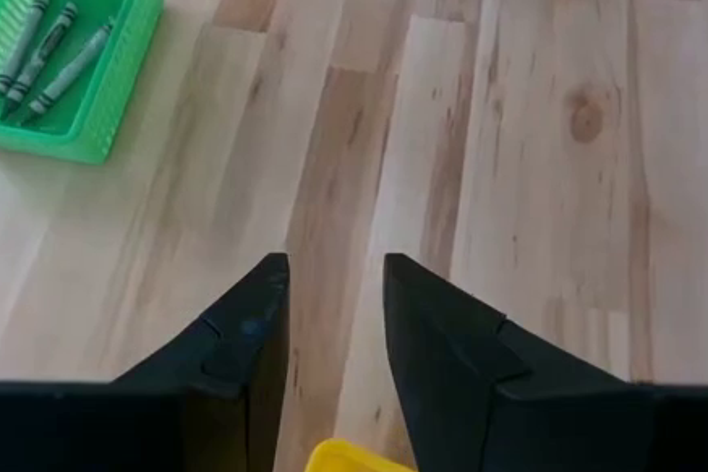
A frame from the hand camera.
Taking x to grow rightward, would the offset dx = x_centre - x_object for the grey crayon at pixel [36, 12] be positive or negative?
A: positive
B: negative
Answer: A: positive
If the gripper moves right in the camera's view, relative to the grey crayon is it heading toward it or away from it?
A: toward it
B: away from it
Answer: B: away from it
